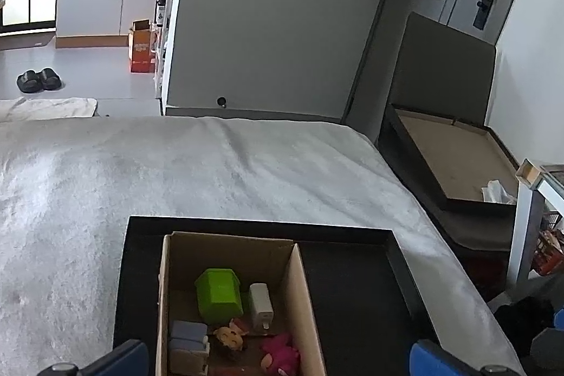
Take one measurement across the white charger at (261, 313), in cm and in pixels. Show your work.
True size ≈ 6.0 cm
Edges: (258, 282), (264, 333)
Size in the image = √((264 − 258)² + (333 − 282)²) = 51 px
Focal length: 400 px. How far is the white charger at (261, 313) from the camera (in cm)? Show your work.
Depth = focal length × true size ÷ size in the image = 400 × 6.0 ÷ 51 = 47.1 cm
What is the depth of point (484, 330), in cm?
54.4
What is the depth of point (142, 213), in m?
0.588
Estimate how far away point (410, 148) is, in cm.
88.0
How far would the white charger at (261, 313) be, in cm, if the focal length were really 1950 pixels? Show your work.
Depth = focal length × true size ÷ size in the image = 1950 × 6.0 ÷ 51 = 229.4 cm
